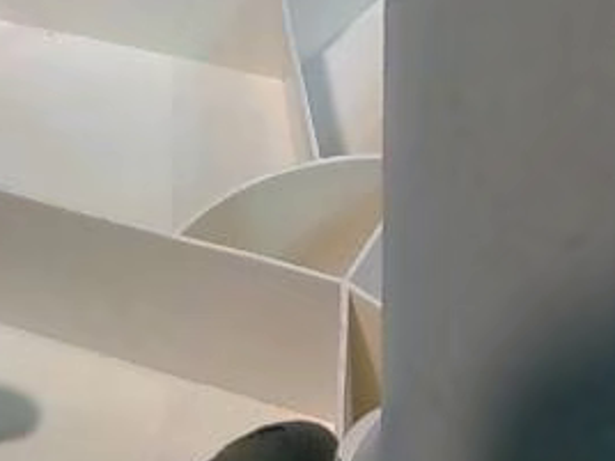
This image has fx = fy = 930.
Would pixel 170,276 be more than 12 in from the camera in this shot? nope
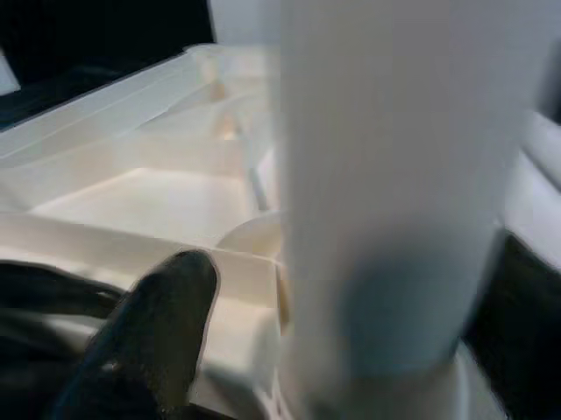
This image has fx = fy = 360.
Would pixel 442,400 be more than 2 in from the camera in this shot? yep
